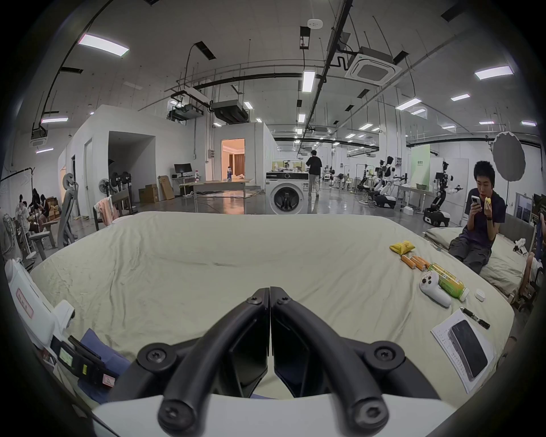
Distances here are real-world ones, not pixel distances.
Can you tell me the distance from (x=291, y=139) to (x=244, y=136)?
243.5 centimetres

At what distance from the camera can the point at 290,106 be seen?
24.931 feet

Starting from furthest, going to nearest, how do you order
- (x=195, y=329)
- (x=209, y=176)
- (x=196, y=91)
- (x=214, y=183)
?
(x=209, y=176)
(x=196, y=91)
(x=214, y=183)
(x=195, y=329)

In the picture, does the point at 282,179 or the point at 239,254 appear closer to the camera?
the point at 239,254

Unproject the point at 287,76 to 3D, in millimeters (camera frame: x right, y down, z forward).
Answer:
(395, -4001, 3395)

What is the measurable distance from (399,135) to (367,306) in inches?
309.19

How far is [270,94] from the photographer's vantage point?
697.1cm

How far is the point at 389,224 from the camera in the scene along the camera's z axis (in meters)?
0.869

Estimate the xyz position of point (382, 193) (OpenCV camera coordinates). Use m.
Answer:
(3.260, -0.769, 4.052)

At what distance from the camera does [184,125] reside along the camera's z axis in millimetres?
5466

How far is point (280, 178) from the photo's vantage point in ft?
6.899

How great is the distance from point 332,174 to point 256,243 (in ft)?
24.985

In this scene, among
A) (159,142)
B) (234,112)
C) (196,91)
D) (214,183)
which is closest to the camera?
(214,183)

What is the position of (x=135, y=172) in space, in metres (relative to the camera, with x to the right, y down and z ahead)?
(-5.205, -1.741, 4.483)

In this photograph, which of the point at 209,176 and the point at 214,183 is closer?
the point at 214,183

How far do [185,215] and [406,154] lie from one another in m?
7.943

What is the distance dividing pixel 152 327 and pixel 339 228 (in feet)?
2.758

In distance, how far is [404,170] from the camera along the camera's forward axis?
5199mm

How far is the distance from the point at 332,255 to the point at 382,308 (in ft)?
0.891

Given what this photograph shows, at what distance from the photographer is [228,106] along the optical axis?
4791mm

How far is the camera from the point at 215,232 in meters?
0.725

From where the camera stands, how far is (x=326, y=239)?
2.191 feet

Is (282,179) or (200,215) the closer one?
(200,215)
